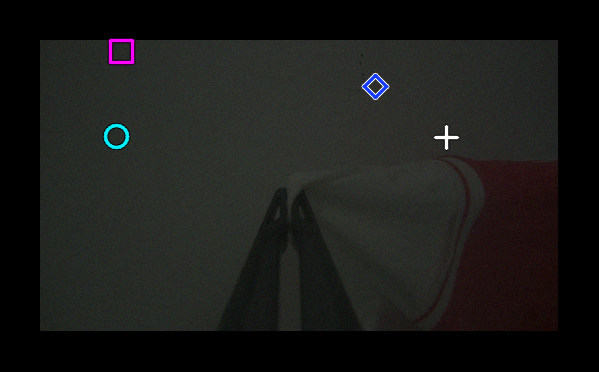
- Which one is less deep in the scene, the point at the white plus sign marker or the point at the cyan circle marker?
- the point at the cyan circle marker
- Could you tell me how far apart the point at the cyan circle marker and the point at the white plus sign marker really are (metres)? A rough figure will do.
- 0.45 metres
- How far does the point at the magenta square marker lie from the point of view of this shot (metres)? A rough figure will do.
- 0.29 metres
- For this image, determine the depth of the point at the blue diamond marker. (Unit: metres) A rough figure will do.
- 0.31 metres
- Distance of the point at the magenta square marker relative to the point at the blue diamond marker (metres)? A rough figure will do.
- 0.40 metres
